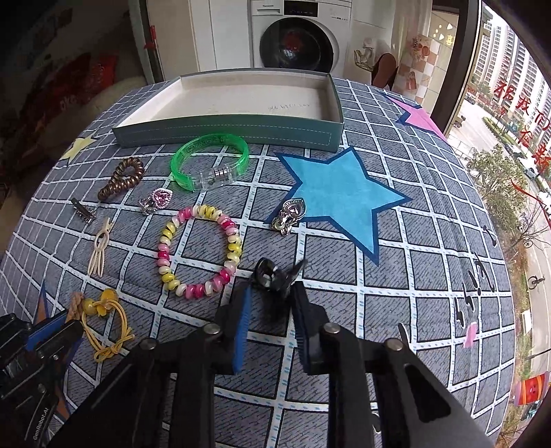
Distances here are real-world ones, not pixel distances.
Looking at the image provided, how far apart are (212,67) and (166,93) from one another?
3.785 ft

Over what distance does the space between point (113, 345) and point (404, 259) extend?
0.223m

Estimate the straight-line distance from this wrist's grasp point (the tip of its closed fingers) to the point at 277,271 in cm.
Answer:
1.5

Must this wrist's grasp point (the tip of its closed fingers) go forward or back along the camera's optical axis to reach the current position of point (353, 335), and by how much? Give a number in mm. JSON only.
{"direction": "back", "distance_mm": 57}

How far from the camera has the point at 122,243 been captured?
0.148 meters

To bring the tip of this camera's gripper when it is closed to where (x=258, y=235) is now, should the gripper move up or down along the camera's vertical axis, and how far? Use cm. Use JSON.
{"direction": "up", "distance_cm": 3.6}

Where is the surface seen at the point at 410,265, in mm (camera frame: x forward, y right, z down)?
(135, 107, 23)

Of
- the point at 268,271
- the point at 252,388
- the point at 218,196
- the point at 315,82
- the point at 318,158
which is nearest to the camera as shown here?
the point at 252,388

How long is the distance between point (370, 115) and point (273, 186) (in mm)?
221

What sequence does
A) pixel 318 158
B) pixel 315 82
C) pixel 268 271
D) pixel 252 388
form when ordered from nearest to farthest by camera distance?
pixel 252 388
pixel 268 271
pixel 318 158
pixel 315 82

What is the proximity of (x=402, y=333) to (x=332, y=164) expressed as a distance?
16.0 cm

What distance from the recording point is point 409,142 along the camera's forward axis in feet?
0.722

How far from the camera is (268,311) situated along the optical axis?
12.3cm

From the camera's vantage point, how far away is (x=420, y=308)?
117 millimetres

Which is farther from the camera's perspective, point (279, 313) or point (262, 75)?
point (262, 75)

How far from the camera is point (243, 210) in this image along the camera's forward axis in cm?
16.3

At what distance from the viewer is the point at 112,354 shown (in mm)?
99

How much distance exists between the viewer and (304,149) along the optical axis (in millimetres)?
204

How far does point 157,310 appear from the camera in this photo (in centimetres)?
12.1

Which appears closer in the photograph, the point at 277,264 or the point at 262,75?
the point at 277,264

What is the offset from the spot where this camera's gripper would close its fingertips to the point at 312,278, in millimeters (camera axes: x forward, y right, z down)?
(4, 27, -8)

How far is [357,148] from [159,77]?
4.221 ft

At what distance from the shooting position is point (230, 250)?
0.145m

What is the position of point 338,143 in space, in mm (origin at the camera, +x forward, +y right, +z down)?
(191, 68, -91)

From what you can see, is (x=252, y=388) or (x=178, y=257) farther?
(x=178, y=257)

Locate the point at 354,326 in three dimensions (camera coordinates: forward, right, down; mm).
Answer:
(116, 52, 57)

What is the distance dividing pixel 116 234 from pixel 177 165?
8.8 cm
